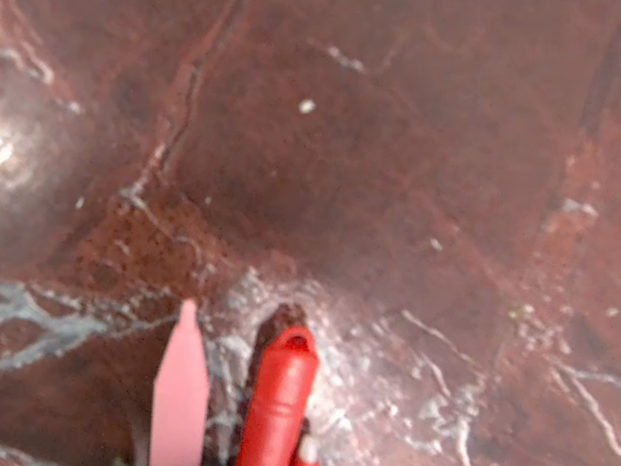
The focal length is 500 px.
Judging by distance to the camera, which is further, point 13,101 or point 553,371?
point 553,371

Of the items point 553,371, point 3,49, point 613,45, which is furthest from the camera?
point 553,371

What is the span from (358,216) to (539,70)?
2.9cm

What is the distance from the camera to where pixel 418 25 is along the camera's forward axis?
0.070 m

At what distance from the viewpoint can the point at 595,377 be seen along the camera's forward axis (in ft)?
0.343

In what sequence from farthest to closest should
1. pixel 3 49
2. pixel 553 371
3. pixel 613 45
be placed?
pixel 553 371, pixel 613 45, pixel 3 49

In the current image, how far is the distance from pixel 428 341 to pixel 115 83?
0.064 metres

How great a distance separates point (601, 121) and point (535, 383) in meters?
0.043

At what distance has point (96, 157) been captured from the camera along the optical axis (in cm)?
6.5

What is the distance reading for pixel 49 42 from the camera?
58 millimetres

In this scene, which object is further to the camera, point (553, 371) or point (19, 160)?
point (553, 371)

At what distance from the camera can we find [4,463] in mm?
84

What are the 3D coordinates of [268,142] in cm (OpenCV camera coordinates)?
(-0.6, -1.2, 7.1)

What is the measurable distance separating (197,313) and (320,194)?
26 millimetres

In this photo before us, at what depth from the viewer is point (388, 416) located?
9.8 centimetres

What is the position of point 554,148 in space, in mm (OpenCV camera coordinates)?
(32, -12, 83)

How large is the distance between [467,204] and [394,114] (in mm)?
18

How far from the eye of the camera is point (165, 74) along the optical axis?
6.4 centimetres

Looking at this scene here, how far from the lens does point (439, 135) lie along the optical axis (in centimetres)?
7.8

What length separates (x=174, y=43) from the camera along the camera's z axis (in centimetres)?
6.2

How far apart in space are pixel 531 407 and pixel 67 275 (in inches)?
3.28

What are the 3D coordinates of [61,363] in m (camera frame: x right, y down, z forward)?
(-0.041, 0.021, 0.078)
